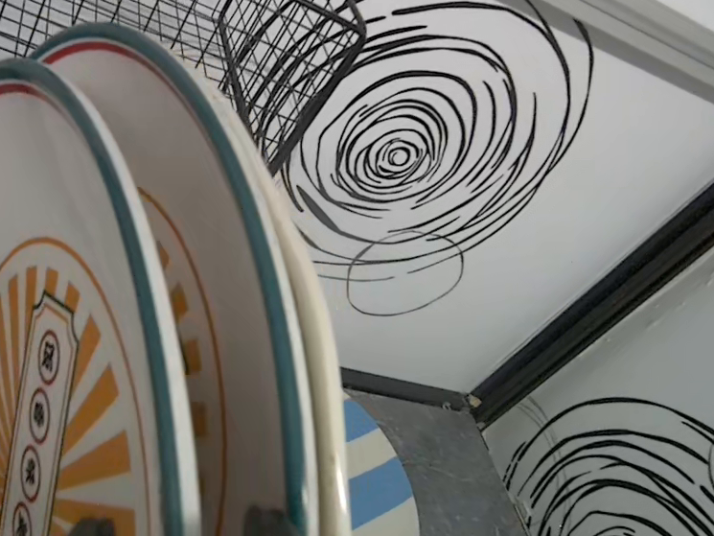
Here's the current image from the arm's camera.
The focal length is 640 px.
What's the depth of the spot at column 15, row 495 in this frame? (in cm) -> 15.2 cm.
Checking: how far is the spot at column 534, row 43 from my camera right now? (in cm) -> 53.7 cm.
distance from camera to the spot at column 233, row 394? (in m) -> 0.099 m.
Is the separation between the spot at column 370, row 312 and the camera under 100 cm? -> Yes.
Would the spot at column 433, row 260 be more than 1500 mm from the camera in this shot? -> No.
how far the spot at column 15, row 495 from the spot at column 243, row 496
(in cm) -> 9.0 cm.
